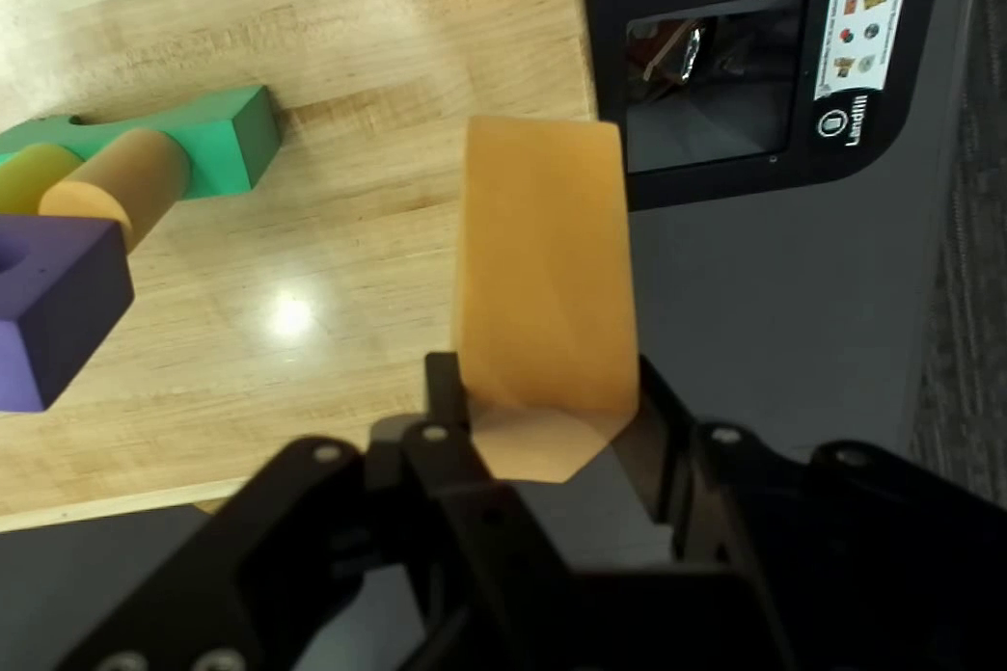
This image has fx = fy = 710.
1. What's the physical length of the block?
My estimate is 3.6in.
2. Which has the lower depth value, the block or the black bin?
The block, I think.
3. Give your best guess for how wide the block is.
It's about 1.6in across.
